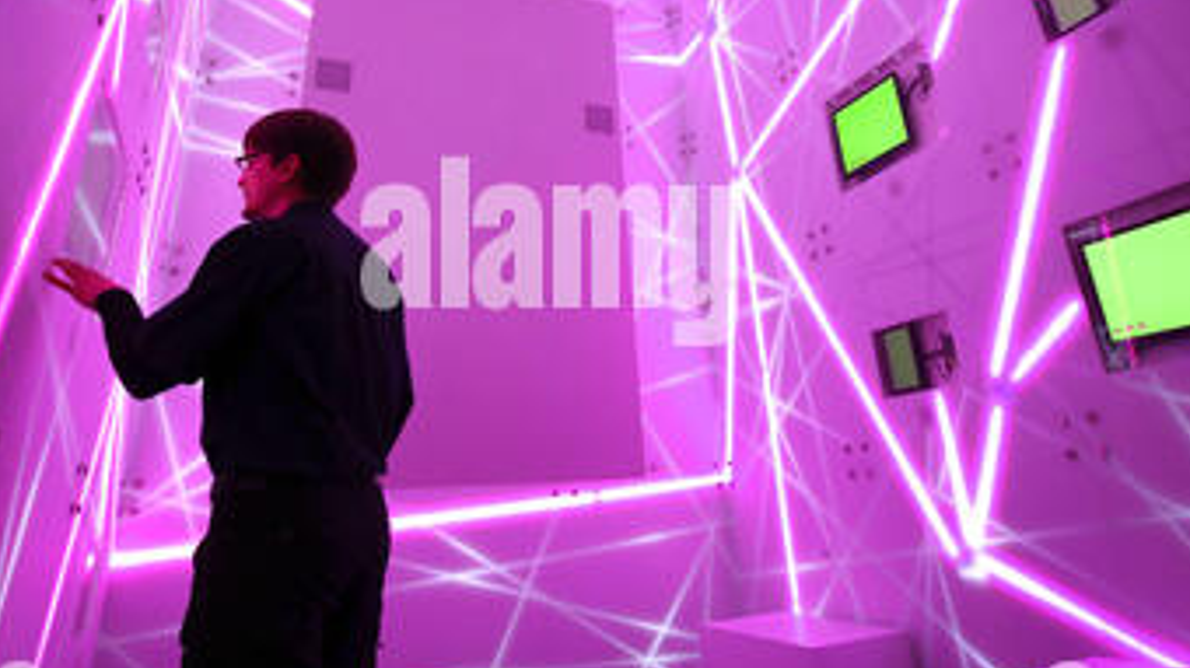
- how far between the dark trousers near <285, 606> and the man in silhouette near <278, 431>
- 0.36 meters
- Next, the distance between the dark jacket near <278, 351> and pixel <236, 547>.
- 0.43 meters
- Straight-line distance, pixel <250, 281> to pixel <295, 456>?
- 0.40 meters
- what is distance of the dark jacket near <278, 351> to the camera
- 2.01 meters
